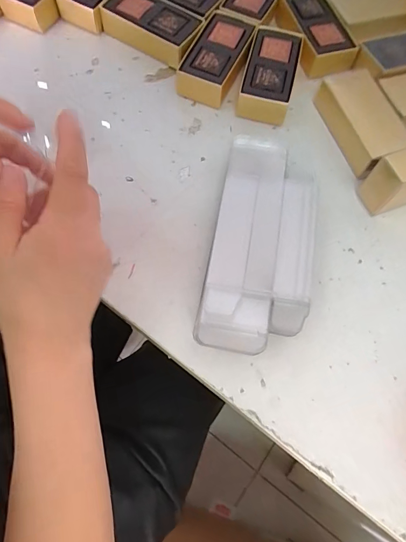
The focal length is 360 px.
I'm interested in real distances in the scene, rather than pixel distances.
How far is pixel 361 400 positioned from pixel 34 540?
0.831ft

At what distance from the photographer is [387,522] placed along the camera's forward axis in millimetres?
264

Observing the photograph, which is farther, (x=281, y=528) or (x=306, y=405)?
(x=281, y=528)

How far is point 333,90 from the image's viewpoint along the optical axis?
0.381 metres

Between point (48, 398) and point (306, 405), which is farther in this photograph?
point (306, 405)

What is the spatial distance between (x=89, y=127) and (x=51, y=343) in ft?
0.851

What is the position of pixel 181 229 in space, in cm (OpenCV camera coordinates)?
(-2.1, -4.0, 34.7)

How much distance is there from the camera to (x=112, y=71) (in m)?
0.416

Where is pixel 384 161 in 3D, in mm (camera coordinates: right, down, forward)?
(166, -100, 325)

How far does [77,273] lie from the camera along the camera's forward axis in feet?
0.738

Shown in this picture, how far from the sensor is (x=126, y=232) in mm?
343

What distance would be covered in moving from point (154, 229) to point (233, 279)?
0.317 feet

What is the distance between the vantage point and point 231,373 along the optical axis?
299 mm

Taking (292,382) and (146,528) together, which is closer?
(292,382)

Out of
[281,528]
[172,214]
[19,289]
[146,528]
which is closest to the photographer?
[19,289]

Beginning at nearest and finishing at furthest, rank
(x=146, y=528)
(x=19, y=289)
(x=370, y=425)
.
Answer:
1. (x=19, y=289)
2. (x=370, y=425)
3. (x=146, y=528)

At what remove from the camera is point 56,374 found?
23.3 cm

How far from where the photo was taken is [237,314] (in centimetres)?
29.1

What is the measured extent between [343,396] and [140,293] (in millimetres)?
195

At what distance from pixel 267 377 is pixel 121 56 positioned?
0.396 m

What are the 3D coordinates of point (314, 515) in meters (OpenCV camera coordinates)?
(0.272, 0.599, 0.871)

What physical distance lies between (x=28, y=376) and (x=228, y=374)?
0.151 m

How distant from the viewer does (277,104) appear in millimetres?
374
